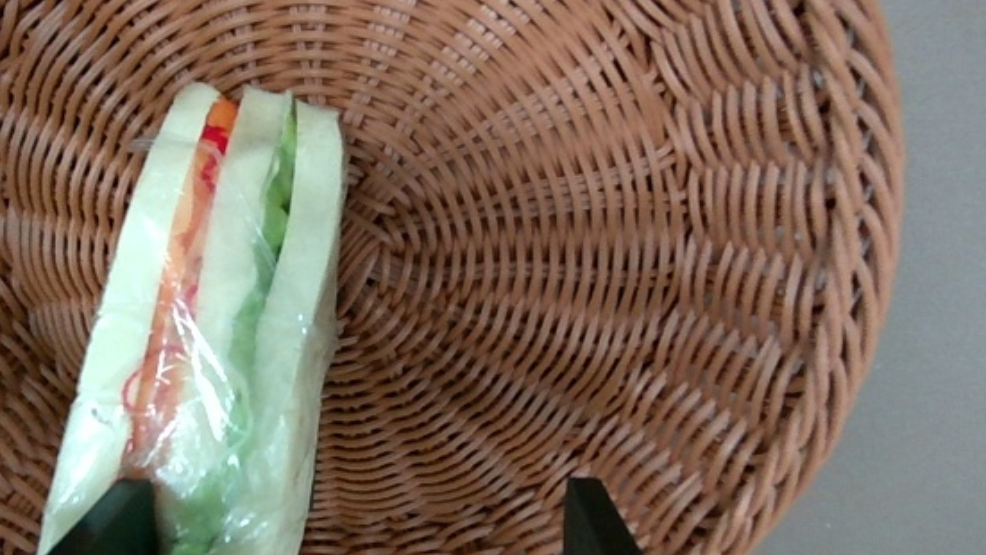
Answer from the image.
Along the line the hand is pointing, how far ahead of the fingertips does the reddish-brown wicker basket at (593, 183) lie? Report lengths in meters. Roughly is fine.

0.05 m

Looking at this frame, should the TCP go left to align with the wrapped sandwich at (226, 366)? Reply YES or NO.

YES

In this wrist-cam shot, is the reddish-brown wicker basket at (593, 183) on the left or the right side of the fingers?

right

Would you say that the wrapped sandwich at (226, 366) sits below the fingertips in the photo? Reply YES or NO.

NO

